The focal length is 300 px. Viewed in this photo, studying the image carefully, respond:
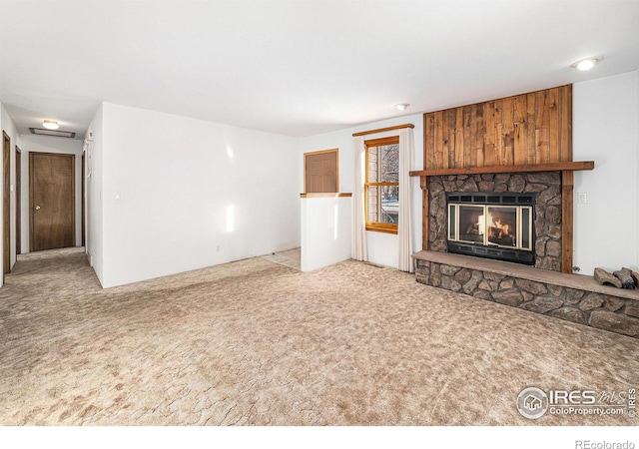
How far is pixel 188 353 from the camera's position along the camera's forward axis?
7.94 feet

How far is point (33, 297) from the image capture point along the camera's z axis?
3.65 meters

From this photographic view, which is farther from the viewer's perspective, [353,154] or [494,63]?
[353,154]

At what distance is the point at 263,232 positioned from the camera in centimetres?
612

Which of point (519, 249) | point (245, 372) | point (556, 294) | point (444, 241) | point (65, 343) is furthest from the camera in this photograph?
point (444, 241)

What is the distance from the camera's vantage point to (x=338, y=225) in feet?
17.9

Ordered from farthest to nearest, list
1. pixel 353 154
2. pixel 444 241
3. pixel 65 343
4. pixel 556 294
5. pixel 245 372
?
pixel 353 154 → pixel 444 241 → pixel 556 294 → pixel 65 343 → pixel 245 372

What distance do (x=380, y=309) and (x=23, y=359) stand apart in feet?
10.4

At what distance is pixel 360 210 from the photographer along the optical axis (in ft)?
17.9

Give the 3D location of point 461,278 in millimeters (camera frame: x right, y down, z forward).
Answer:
(1824, 697, 3787)

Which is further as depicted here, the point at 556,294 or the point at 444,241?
the point at 444,241

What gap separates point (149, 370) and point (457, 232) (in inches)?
158

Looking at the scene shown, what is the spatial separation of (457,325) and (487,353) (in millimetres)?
498

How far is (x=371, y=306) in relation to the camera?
3.38 metres

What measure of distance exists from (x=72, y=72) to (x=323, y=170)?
420 centimetres

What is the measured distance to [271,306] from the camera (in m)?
3.39

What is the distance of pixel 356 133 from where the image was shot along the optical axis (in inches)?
215

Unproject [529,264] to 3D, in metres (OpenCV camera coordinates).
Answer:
(2.59, 0.50, 3.65)

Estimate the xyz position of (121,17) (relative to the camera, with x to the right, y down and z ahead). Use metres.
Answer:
(-1.38, -1.44, 2.06)

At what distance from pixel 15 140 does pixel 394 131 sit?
676 centimetres

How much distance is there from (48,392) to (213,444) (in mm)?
1290

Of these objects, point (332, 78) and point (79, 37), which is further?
point (332, 78)

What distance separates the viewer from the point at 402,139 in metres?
4.77
